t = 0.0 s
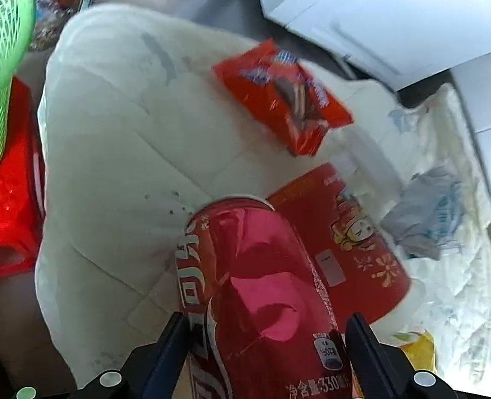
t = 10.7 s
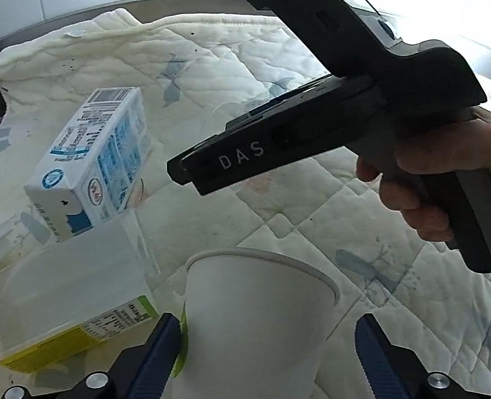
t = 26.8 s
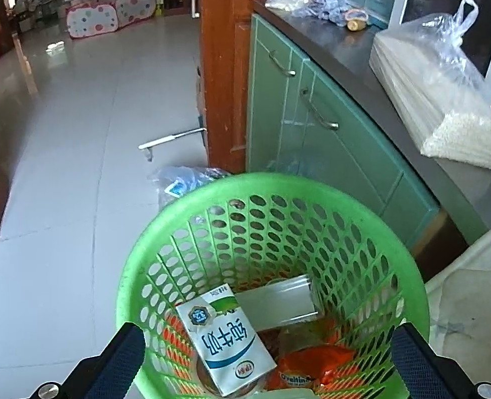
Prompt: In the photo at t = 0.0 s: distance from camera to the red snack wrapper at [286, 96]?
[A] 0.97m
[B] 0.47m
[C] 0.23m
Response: C

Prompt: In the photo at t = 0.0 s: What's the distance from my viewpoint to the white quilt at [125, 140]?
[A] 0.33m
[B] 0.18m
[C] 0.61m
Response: B

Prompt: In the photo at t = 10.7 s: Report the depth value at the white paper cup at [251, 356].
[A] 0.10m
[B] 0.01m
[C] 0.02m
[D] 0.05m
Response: A

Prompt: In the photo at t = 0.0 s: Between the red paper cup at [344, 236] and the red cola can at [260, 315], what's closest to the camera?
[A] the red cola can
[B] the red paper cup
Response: A

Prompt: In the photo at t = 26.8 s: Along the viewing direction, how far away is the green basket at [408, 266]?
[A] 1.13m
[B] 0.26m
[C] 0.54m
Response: B

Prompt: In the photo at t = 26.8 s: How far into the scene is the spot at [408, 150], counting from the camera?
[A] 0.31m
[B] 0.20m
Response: A

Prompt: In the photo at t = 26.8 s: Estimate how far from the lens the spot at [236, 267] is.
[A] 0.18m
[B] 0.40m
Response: B

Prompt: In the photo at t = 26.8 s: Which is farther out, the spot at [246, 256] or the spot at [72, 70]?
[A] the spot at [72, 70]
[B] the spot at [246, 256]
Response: A

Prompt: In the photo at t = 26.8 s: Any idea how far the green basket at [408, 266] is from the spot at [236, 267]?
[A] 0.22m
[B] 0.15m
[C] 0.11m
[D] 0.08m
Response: A

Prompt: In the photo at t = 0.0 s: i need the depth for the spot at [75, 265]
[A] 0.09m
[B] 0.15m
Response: B

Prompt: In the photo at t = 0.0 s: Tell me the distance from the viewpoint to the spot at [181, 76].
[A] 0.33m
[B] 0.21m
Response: B

